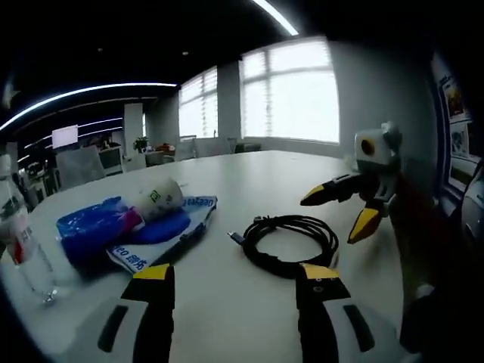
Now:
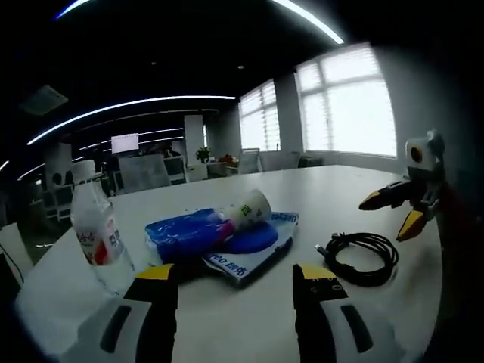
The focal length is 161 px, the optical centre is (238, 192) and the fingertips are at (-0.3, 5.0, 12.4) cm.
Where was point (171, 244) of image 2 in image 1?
[73, 236]
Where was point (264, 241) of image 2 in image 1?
[173, 229]
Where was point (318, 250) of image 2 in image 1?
[232, 237]
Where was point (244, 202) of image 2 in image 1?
[155, 187]
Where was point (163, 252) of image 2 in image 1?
[67, 246]
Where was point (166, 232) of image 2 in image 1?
[76, 225]
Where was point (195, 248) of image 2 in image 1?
[97, 240]
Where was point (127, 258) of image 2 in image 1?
[42, 254]
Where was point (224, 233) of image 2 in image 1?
[128, 222]
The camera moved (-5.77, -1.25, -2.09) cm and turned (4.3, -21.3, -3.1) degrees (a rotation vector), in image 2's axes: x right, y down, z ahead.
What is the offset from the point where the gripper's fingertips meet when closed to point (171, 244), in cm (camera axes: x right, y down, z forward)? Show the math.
Same point in image 1: (73, 236)
Lens distortion: too large to triangulate
Depth ≈ 18.1 cm
Right of the camera ≈ -8.4 cm
Down from the camera ≈ 6.5 cm
From the fingertips = (right, down, depth) - fingertips = (-8.4, 6.5, 18.1) - (-0.3, 5.0, 12.4) = (-8.1, 1.5, 5.7) cm
Between the fingers? no
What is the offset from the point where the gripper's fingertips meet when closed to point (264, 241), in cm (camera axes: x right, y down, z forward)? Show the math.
Same point in image 1: (173, 229)
Lens distortion: too large to triangulate
Depth ≈ 25.4 cm
Right of the camera ≈ 4.2 cm
Down from the camera ≈ 8.1 cm
From the fingertips = (right, down, depth) - fingertips = (4.2, 8.1, 25.4) - (-0.3, 5.0, 12.4) = (4.5, 3.1, 13.0) cm
Between the fingers? no
